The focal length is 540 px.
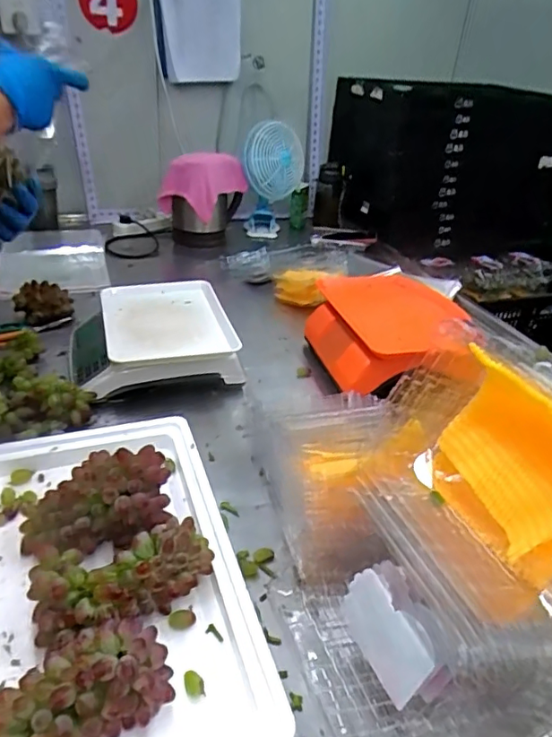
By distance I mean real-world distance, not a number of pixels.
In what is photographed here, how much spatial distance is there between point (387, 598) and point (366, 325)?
740 millimetres

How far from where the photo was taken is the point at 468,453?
41.3 cm

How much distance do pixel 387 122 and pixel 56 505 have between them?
1172mm

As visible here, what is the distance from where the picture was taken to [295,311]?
1158 mm

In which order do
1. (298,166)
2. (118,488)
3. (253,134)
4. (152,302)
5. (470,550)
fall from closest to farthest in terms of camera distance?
(470,550), (118,488), (152,302), (253,134), (298,166)

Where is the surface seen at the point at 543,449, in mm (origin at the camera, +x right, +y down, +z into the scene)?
(181, 55, 364)

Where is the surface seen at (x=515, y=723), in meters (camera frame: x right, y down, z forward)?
(0.173, 0.256, 0.390)

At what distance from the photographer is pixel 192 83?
1.178m

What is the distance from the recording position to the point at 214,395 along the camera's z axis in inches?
35.56

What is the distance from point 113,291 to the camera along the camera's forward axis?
103.7 centimetres

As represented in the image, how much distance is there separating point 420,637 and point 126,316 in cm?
74.5

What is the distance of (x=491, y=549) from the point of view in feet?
1.294

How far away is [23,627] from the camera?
1.752 ft

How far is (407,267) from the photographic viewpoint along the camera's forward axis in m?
1.427

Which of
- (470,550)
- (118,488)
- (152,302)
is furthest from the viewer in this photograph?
(152,302)

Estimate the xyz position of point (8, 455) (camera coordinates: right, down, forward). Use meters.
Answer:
(-0.347, 0.113, 0.698)

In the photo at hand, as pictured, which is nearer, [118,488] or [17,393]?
[118,488]

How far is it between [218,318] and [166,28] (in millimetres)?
554

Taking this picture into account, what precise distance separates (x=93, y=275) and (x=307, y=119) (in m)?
0.704

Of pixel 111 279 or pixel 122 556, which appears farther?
pixel 111 279

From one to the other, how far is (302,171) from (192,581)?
116.2 cm

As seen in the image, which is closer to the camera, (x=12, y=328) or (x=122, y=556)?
(x=122, y=556)

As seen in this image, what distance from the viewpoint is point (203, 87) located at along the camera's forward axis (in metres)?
1.210
